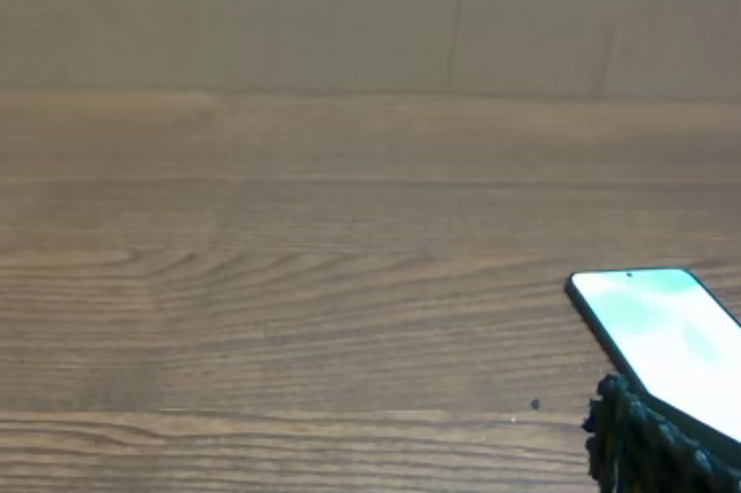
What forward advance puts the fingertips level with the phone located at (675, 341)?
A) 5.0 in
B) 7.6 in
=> B)
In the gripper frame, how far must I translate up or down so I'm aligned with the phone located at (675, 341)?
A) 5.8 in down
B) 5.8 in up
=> A)
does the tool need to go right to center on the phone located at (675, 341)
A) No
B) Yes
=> B)
